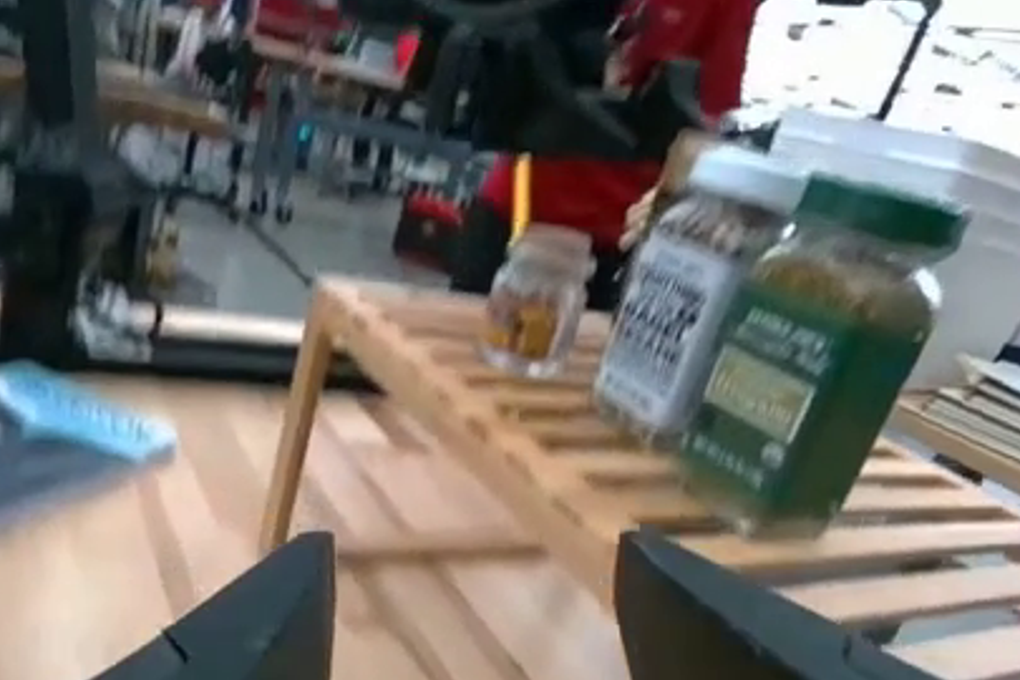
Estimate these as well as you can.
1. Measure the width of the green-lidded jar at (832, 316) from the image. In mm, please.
53
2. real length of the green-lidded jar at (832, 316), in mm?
106
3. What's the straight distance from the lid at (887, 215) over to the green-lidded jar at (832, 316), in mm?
30
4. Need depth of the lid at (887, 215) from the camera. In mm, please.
219
